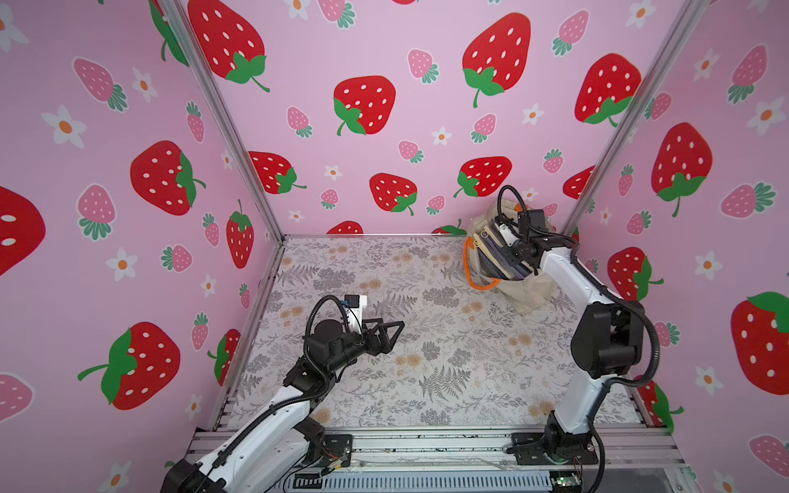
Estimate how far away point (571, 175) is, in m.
1.071
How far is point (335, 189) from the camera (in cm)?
110.6
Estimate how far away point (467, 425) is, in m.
0.798
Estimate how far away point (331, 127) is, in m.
0.935
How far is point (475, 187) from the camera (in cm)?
110.0
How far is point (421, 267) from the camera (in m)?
1.142
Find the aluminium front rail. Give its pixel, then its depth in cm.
(626, 461), 74.5 cm
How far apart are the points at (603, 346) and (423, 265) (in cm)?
70.7
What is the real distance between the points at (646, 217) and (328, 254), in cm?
104.7
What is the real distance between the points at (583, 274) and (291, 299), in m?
0.886
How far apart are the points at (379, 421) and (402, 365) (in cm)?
16.3
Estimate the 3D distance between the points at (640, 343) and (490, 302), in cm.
54.2
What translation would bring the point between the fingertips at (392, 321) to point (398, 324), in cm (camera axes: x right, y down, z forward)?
1.8, -0.2, -5.1
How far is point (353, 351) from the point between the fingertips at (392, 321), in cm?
13.7
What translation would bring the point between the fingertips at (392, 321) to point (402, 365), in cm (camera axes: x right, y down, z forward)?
2.5, 15.7, 12.6
